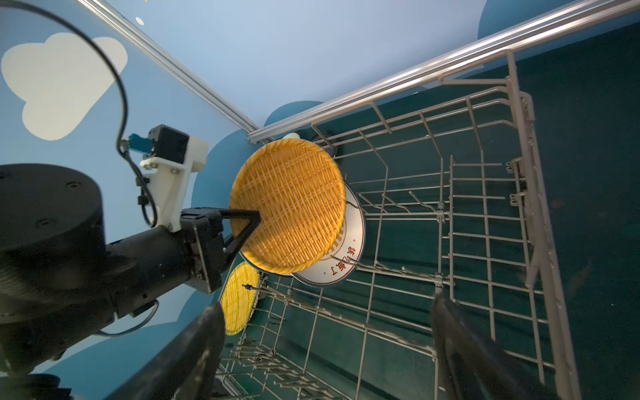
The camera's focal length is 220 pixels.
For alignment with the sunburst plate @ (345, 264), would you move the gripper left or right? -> Right.
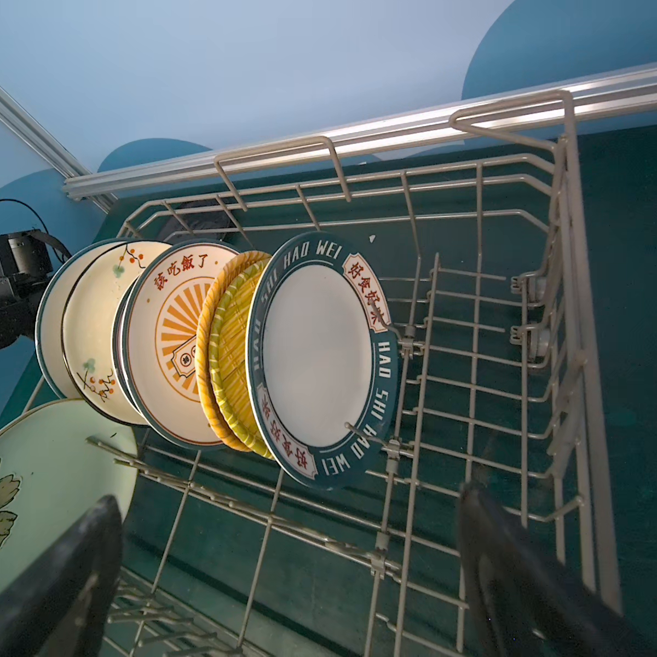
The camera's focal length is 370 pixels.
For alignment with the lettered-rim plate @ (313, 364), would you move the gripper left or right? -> Right.
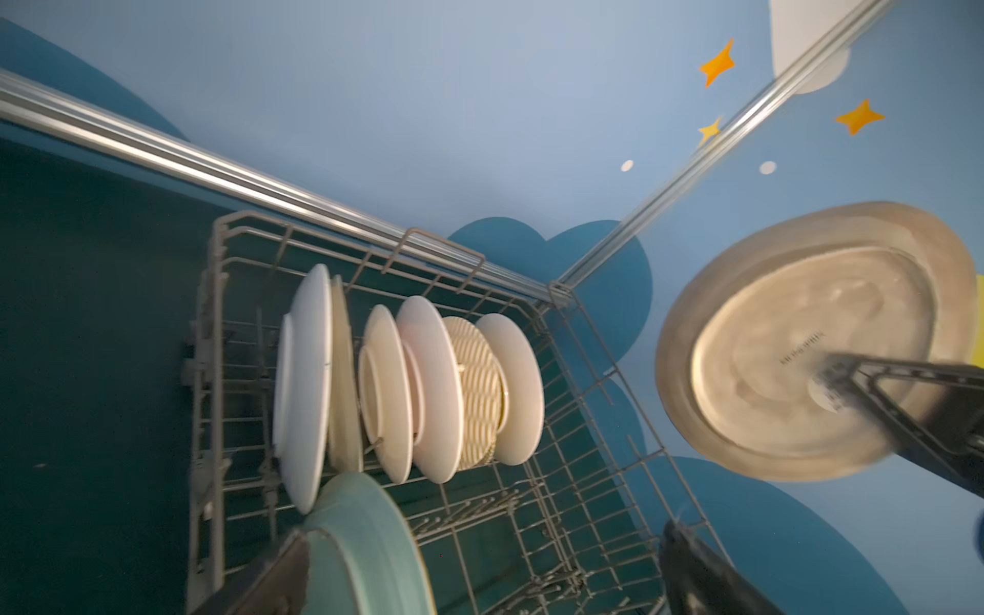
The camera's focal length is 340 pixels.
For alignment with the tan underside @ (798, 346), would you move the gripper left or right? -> Right.
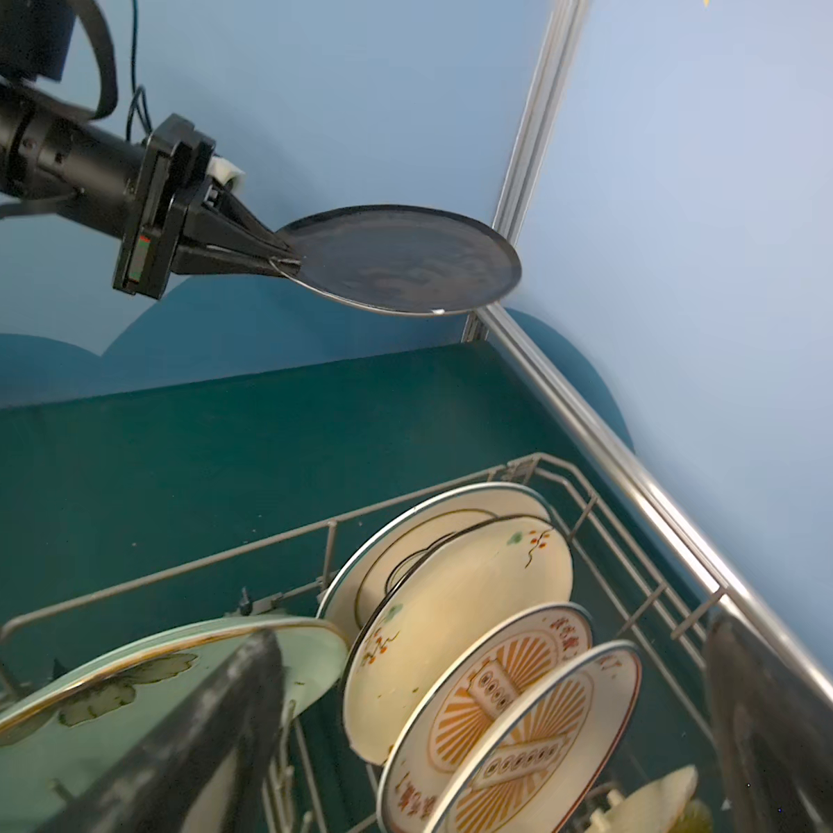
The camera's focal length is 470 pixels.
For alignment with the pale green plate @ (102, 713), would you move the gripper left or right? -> Left.
